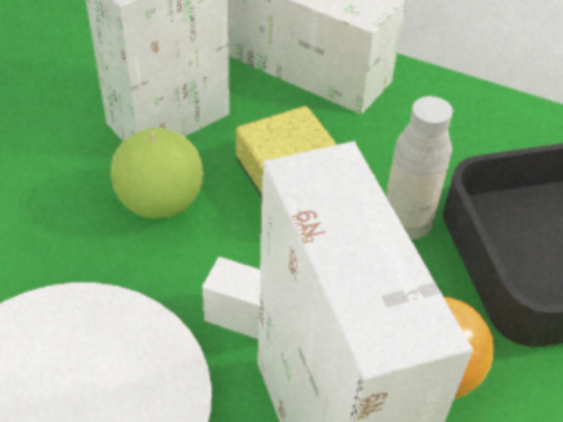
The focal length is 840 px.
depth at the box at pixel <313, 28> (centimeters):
82
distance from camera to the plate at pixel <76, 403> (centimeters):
62
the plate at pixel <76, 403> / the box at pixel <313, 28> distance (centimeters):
42
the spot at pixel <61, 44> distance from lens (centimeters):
92
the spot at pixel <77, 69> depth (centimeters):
89
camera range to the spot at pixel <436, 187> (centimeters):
70
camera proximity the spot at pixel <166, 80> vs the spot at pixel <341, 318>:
spot at pixel <341, 318>
